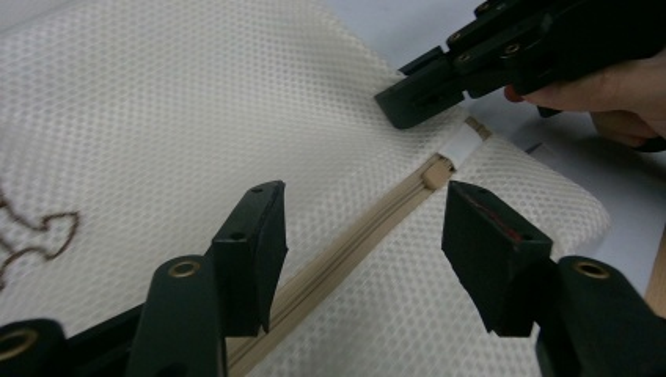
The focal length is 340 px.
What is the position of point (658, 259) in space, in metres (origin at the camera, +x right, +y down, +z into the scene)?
(0.183, 0.040, 0.189)

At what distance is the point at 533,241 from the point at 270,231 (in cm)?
5.8

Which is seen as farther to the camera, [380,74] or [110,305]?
[380,74]

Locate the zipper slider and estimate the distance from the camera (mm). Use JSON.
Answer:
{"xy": [437, 168], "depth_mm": 182}

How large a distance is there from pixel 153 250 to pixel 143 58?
0.349 feet

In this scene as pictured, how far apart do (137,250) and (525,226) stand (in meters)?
0.143

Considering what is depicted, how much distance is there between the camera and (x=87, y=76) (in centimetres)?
17.1

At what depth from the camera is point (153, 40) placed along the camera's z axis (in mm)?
184

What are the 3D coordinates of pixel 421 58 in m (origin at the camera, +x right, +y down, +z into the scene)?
(0.048, -0.068, 0.179)

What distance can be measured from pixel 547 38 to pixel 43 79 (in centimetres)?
22.8

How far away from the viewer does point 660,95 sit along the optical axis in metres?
0.139

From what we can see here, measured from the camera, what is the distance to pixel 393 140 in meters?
0.191

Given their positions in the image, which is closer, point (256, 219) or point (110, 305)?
point (256, 219)

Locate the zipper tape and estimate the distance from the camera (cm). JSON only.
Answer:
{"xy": [346, 242], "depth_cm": 15.6}

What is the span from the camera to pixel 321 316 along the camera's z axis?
0.138m

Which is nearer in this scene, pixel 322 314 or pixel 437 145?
pixel 322 314

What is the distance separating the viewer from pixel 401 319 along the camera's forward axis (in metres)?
0.142

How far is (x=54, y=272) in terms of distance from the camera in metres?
0.133

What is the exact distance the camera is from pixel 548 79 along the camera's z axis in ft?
0.476
